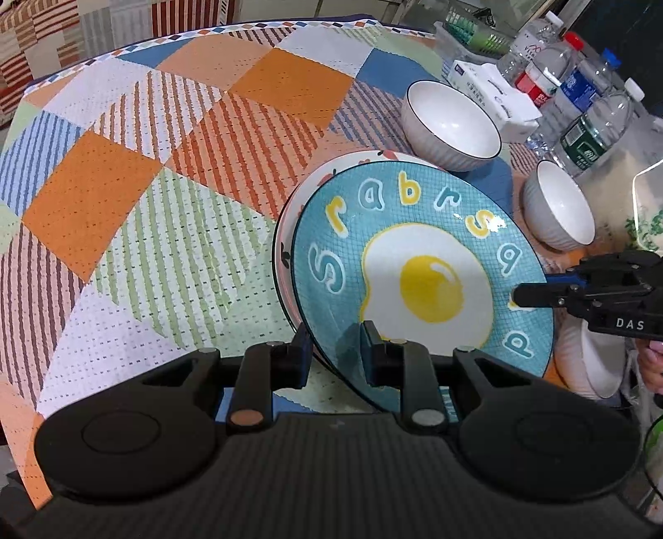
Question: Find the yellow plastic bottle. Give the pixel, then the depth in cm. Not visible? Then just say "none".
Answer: none

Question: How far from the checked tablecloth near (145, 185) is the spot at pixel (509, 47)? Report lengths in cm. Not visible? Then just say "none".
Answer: 59.1 centimeters.

